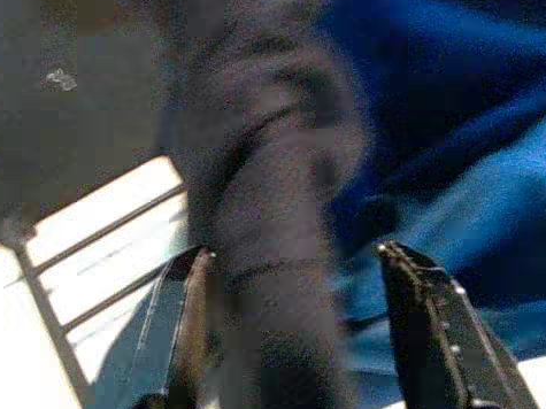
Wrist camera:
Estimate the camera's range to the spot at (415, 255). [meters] About 0.099 meters
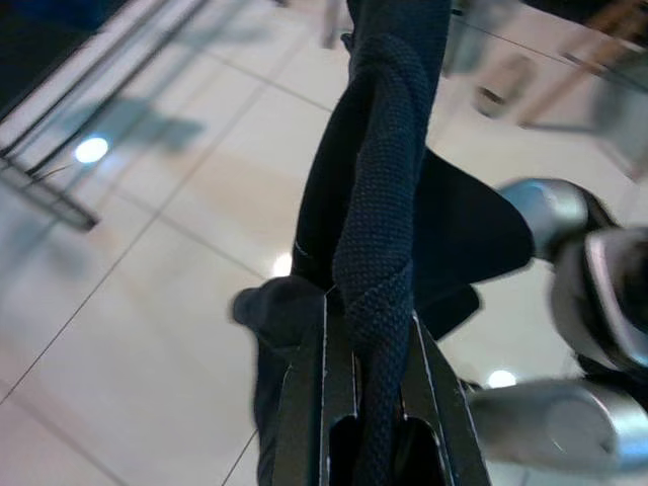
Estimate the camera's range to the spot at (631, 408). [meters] About 0.301 meters
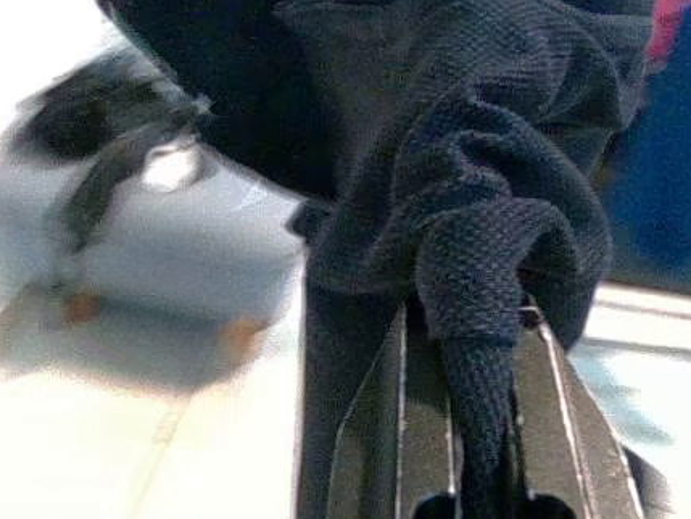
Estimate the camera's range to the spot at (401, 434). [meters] About 0.069 meters
